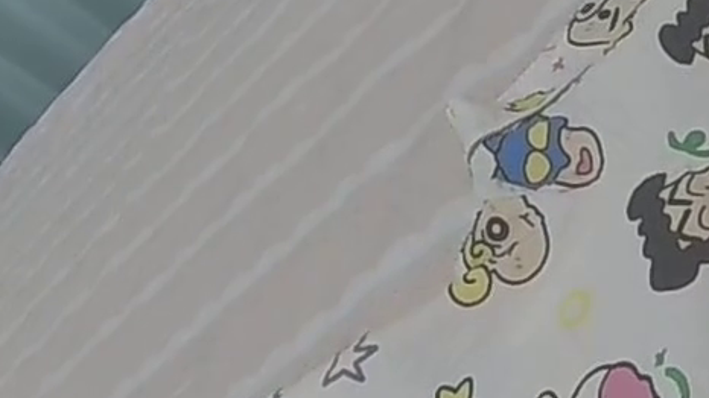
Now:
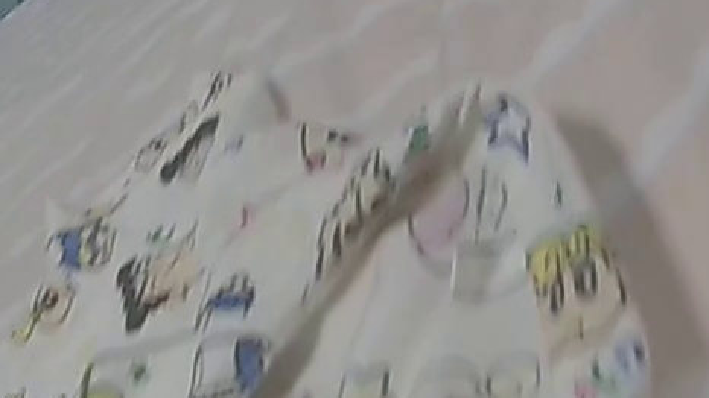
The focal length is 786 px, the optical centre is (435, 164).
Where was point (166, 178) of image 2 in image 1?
[680, 51]
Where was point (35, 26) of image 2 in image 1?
out of view
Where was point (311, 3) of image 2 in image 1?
out of view
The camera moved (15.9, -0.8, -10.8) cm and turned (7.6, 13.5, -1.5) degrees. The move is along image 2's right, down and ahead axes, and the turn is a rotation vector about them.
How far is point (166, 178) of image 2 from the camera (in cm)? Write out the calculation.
In image 1: (680, 51)
Lens distortion: too large to triangulate
Depth: about 39.7 cm
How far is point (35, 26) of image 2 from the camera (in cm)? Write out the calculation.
In image 1: out of view, so can't triangulate
Depth: about 98.8 cm
